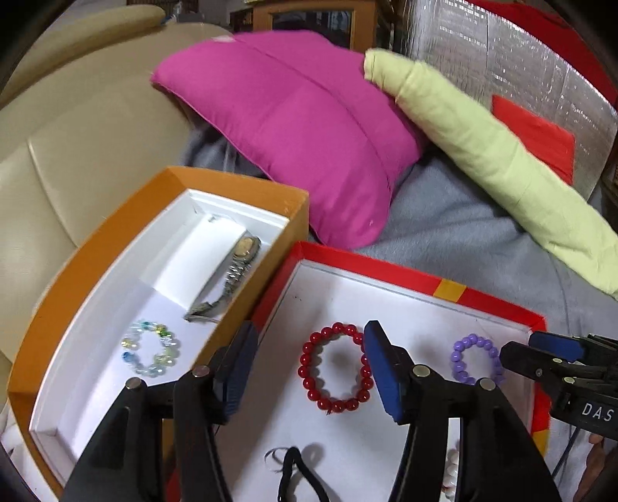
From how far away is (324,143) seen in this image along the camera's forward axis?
221 mm

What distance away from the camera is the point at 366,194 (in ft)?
0.79

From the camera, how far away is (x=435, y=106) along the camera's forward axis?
0.728ft

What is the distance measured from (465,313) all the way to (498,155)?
0.24 m

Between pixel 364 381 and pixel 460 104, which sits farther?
pixel 460 104

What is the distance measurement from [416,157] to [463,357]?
29.0cm

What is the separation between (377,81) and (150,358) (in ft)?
1.34

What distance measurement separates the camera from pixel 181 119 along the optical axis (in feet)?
0.91

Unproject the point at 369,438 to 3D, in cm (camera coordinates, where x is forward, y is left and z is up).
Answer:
(12.7, -4.2, -11.8)

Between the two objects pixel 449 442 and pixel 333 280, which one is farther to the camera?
pixel 333 280

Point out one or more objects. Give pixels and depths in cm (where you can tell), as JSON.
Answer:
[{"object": "red bead bracelet", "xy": [335, 368]}, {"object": "red tray", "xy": [390, 268], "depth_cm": 18.7}]

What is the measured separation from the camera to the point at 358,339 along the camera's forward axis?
0.560 feet

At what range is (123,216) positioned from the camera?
20.3 centimetres

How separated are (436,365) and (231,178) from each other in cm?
25.4

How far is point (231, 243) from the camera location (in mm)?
227

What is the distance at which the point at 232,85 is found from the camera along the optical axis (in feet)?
0.66

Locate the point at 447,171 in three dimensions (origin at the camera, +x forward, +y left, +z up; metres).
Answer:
(0.316, -0.226, 0.153)

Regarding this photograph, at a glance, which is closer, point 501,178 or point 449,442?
point 449,442
